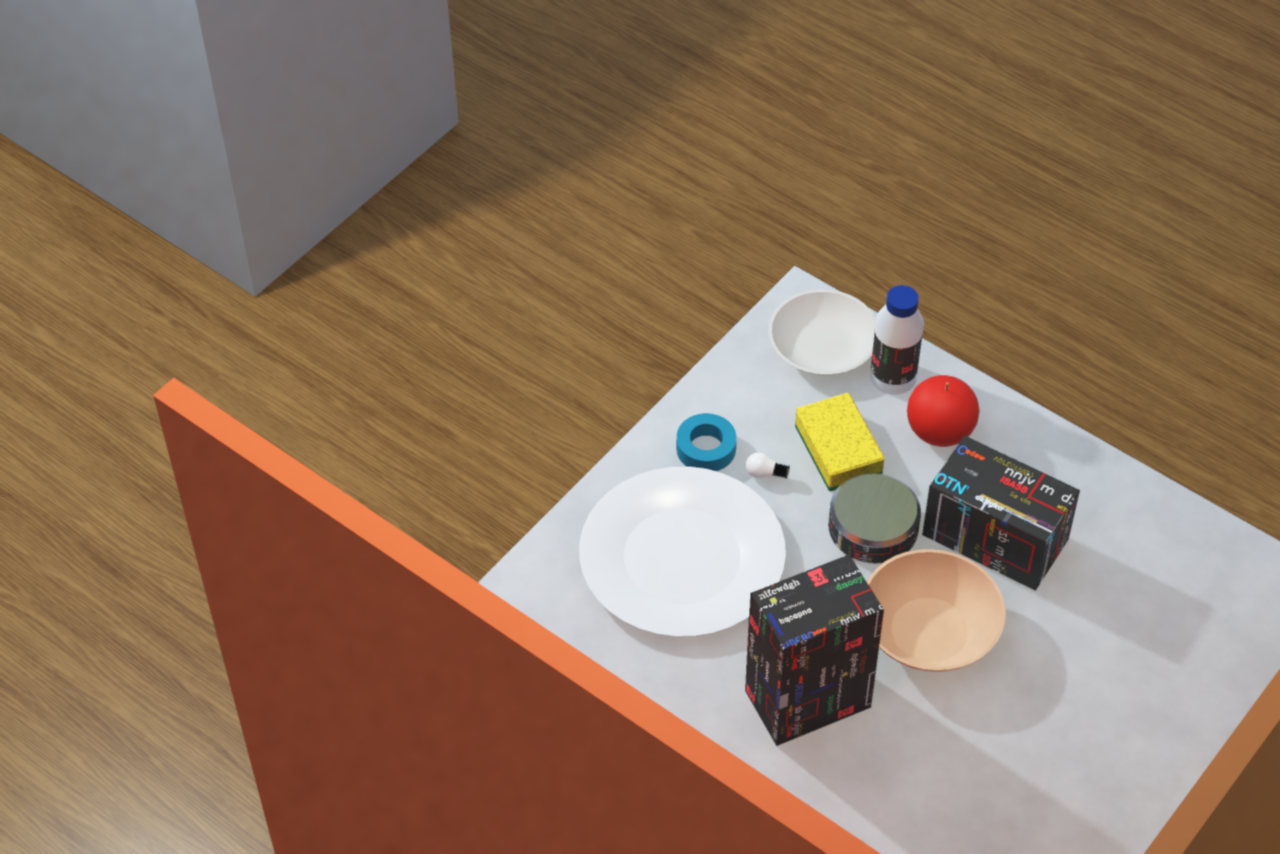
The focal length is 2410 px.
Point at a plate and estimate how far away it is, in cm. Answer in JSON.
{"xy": [681, 550], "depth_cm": 224.7}
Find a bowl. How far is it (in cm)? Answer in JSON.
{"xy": [823, 331], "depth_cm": 241.1}
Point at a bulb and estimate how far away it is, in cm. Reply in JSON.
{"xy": [765, 467], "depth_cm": 228.7}
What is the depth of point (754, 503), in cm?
226.8
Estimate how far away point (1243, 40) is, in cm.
395.4
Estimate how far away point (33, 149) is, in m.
3.794
